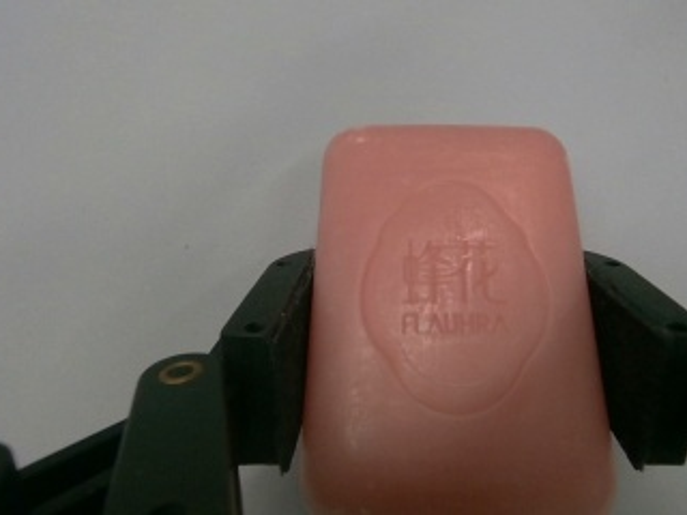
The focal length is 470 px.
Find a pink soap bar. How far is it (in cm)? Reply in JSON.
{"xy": [458, 421], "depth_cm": 7.0}
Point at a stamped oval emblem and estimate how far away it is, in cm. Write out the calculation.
Position in the image: (454, 286)
Opposite edges: (396, 212), (513, 380)
Size in the image = √((513 − 396)² + (380 − 212)²) = 205 px
True size ≈ 3.3 cm
Distance = focal length × true size / size in the image = 470 × 3.3 / 205 = 7.6 cm
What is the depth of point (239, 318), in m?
0.071
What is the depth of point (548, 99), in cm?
13.3
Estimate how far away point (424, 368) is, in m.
0.072
